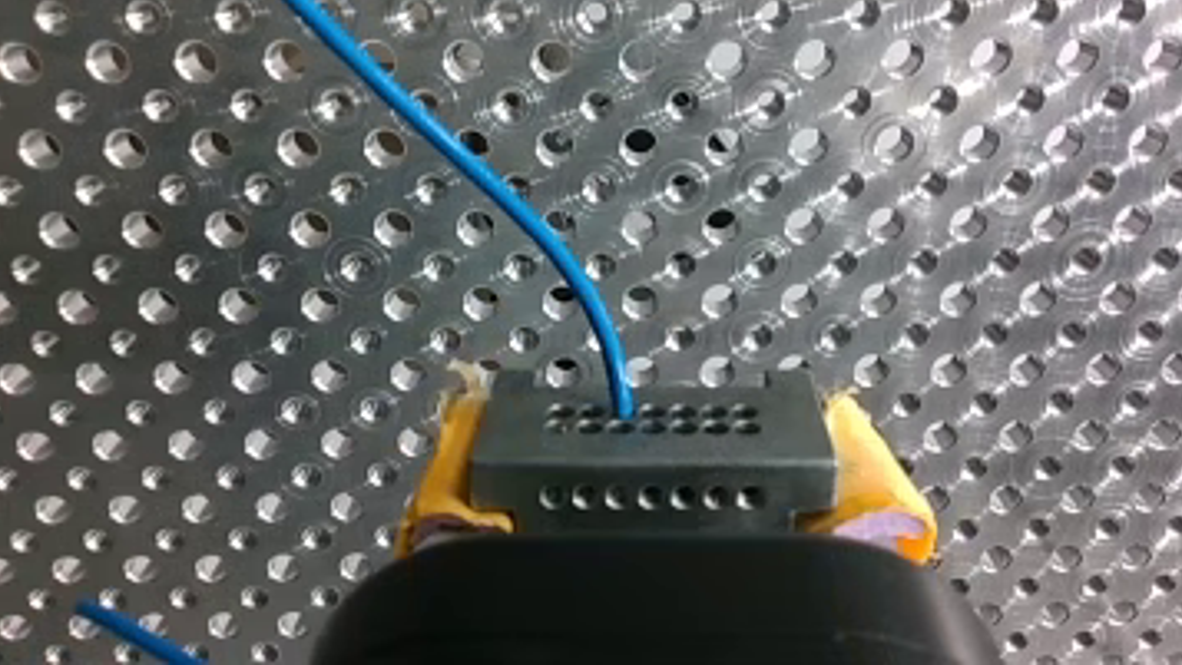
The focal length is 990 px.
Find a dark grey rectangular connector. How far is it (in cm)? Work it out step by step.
Location: (716, 464)
Edges: (474, 454), (832, 450)
Size in the image = √((832 - 474)² + (454 - 450)²) = 358 px
True size ≈ 4.1 cm
Distance = focal length × true size / size in the image = 990 × 4.1 / 358 = 11.3 cm
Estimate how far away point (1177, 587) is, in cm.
29.0
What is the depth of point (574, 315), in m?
0.253
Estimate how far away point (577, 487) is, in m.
0.113
